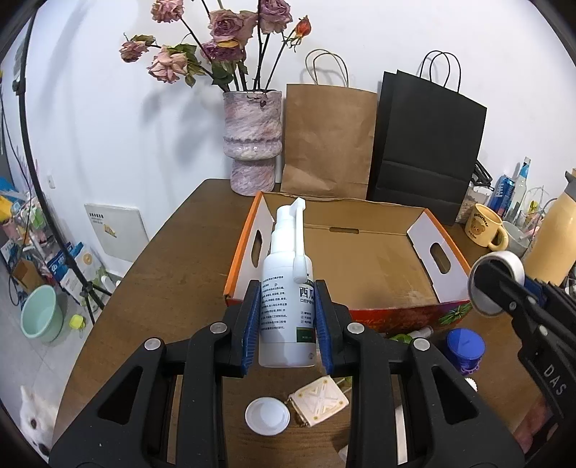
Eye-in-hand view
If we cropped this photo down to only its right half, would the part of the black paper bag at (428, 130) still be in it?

Yes

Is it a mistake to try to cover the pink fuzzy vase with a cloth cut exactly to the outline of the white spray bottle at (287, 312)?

Yes

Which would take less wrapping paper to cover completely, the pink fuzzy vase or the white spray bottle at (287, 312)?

The white spray bottle

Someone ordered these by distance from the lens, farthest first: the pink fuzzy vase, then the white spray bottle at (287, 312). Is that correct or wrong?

Correct

